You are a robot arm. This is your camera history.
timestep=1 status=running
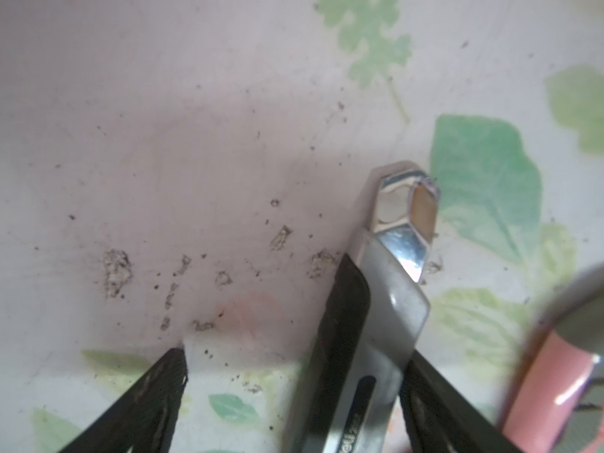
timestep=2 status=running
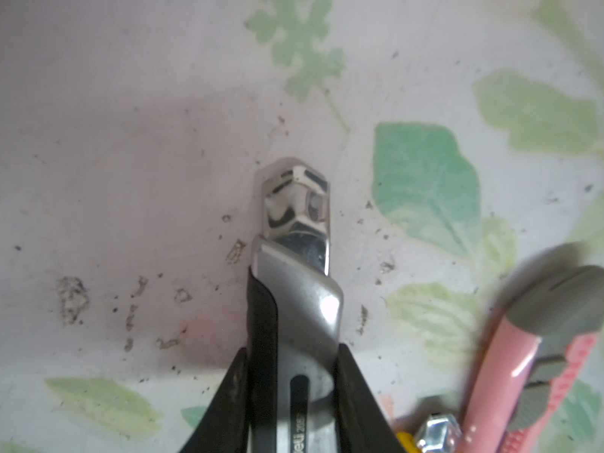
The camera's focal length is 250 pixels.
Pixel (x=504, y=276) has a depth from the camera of 95 mm.
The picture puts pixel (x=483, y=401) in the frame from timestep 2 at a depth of 102 mm.
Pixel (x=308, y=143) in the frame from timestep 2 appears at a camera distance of 73 mm.
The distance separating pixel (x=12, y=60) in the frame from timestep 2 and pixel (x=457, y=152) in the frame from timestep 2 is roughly 123 mm.
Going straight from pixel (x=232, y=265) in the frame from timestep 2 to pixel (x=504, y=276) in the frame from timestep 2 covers 97 mm.
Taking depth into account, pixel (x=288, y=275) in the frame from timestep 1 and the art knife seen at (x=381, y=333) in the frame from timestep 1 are 32 mm apart.
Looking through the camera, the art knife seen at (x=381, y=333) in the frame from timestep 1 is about 75 mm away.
